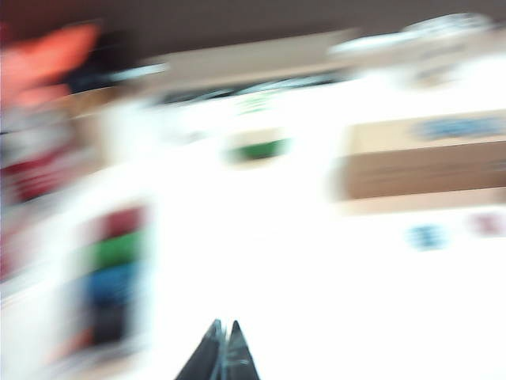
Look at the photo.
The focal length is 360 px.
(1) What's the camera depth reading for the box located at 441,152? Roughly is fine. Spell it out.
Solution: Three hundred ninety-six millimetres
(2) From the jaws, how far left or right is the box located at 441,152? Roughly is fine. Spell it out.
Solution: Two hundred six millimetres to the right
